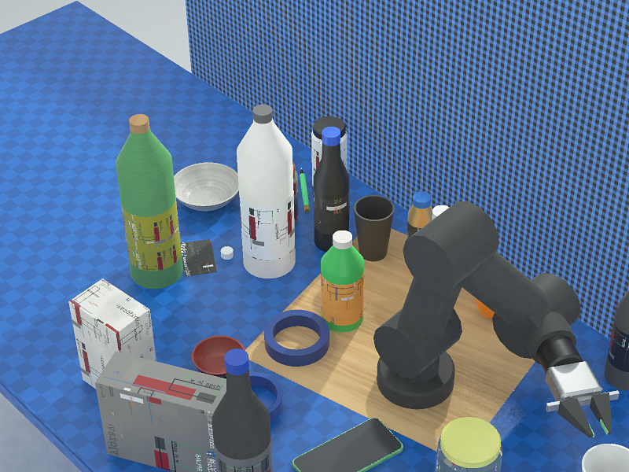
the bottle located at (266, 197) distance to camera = 2.10 m
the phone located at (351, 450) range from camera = 1.92 m
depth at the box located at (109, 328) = 1.89 m
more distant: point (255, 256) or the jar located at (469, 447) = point (255, 256)
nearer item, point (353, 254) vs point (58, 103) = point (353, 254)
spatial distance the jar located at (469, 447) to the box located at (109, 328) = 0.53 m
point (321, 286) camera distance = 2.08 m
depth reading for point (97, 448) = 1.94 m
